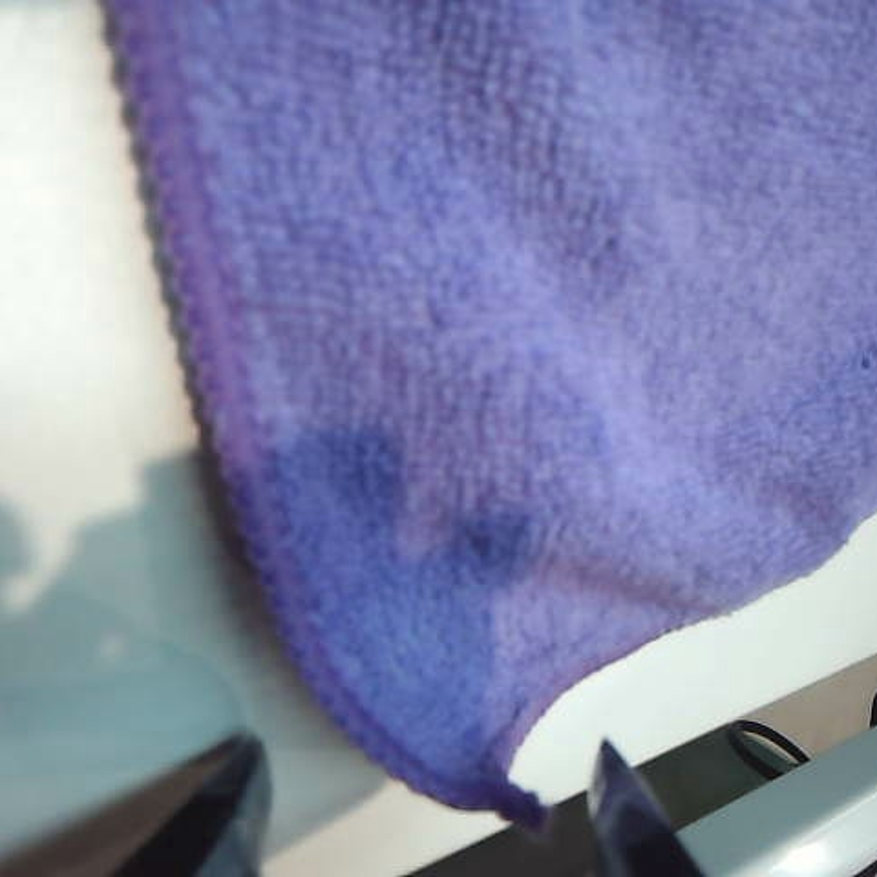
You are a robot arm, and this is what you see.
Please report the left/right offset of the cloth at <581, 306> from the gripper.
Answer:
Right 0.018 m
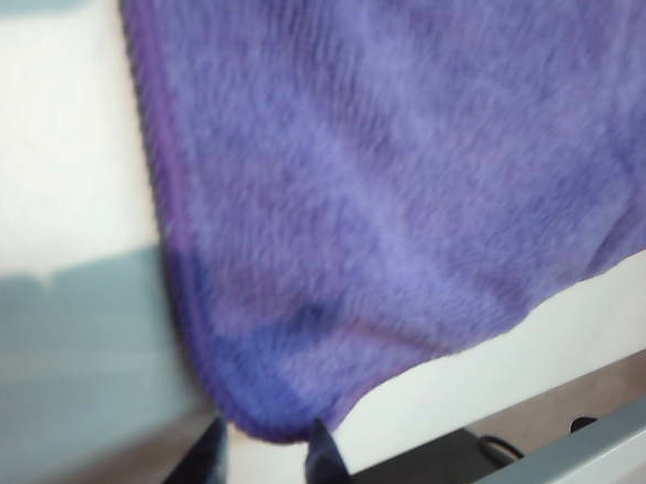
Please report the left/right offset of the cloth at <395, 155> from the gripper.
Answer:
Right 0.028 m
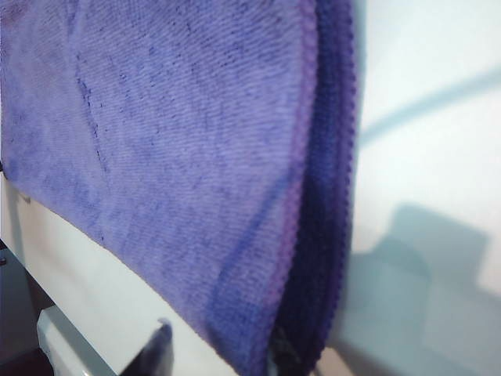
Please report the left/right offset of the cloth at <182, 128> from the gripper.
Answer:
Left 0.021 m
